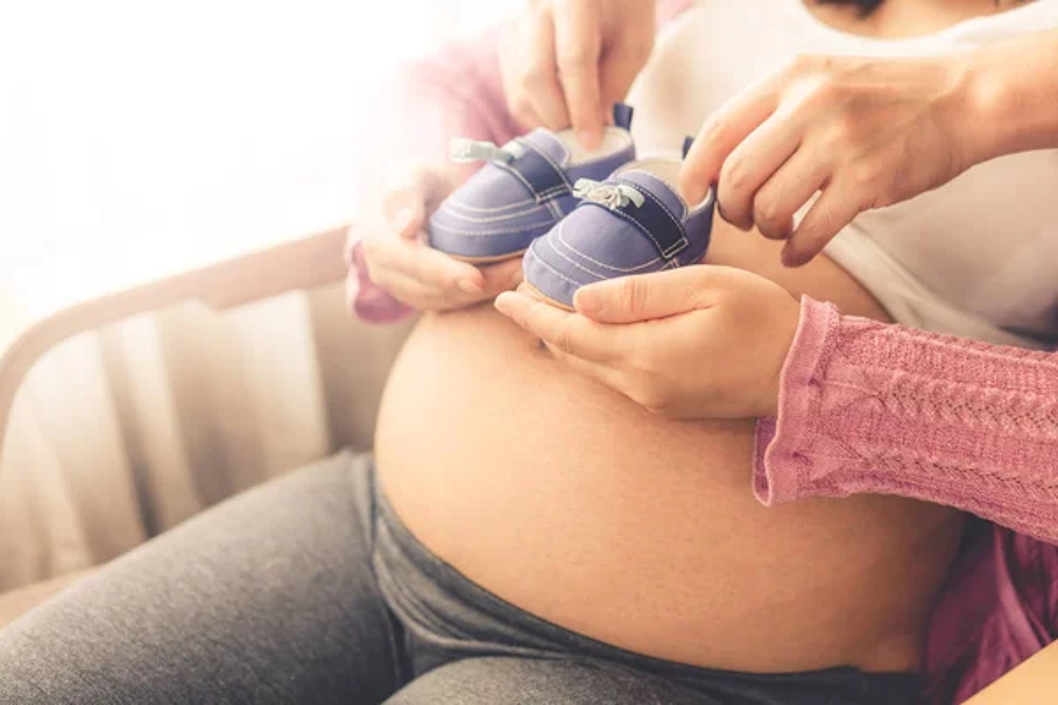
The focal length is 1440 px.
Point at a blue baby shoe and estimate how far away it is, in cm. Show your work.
Pixel: (522, 189)
Opposite edges: (431, 244), (630, 126)
Size in pixels = √((630 - 431)² + (244 - 126)²) = 231 px
True size ≈ 11.0 cm
Distance from the camera = focal length · true size / size in pixels = 1440 · 11.0 / 231 = 68.6 cm
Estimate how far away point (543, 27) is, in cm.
71.6
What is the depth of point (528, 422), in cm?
67.9
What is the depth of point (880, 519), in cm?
65.9
